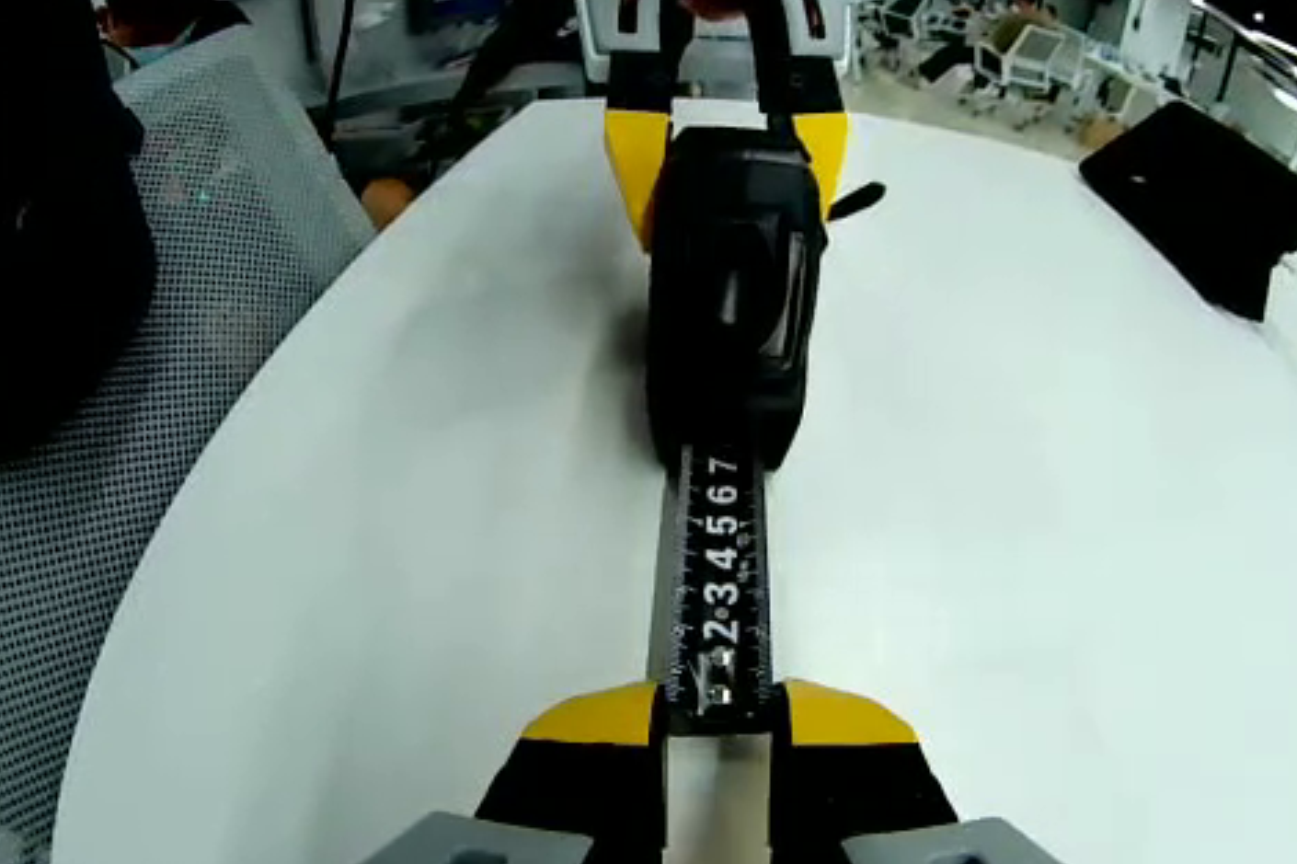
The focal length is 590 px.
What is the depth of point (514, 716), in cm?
11.9
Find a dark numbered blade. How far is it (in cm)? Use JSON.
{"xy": [718, 674], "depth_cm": 11.8}
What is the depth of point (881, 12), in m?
3.75
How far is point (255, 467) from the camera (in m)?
0.16
